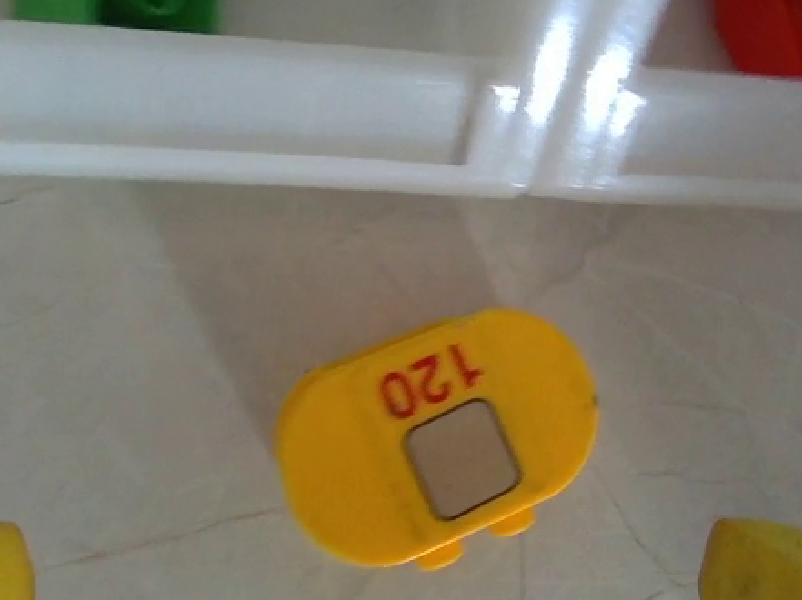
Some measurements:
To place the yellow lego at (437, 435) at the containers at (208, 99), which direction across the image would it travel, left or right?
left
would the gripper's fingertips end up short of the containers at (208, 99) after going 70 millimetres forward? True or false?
false
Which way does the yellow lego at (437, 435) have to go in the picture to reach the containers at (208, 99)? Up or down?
up
